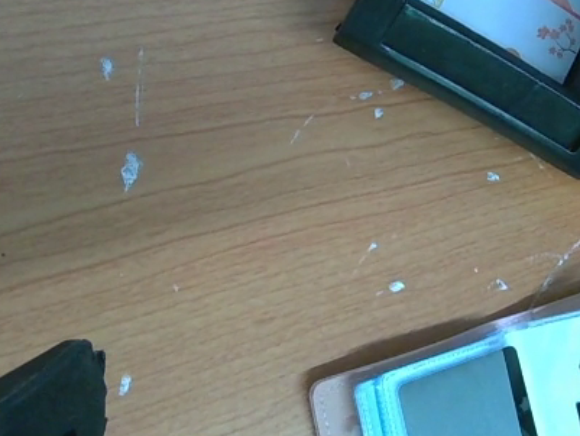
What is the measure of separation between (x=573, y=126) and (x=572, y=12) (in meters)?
0.071

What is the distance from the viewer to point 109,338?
7.58 inches

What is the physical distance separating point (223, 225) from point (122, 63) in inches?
2.73

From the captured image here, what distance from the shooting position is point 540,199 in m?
0.249

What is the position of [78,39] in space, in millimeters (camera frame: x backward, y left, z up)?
(-202, 75, 64)

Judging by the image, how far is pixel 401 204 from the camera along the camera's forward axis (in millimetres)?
229

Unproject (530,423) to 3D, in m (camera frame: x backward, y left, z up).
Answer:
(-0.215, -0.091, -0.078)

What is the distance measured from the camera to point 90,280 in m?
0.193

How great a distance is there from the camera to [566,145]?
0.216 meters

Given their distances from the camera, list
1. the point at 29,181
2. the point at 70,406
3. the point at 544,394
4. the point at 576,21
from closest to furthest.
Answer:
the point at 70,406, the point at 29,181, the point at 544,394, the point at 576,21

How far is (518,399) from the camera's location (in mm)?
215

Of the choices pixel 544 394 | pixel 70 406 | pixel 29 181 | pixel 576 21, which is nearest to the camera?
pixel 70 406

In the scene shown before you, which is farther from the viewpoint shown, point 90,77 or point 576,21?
point 576,21

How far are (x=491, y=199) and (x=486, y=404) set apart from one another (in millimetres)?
84

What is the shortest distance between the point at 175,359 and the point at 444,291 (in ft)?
0.351

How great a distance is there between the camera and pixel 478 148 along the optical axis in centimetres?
24.3

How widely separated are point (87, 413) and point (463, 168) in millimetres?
187

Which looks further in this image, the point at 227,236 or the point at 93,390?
the point at 227,236

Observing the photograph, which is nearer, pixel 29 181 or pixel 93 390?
pixel 93 390

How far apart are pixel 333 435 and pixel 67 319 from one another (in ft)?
0.323

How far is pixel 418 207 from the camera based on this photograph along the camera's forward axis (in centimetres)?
23.1

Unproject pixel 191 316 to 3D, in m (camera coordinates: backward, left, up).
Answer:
(-0.201, 0.033, -0.033)

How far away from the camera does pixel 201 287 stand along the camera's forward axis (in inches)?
7.99
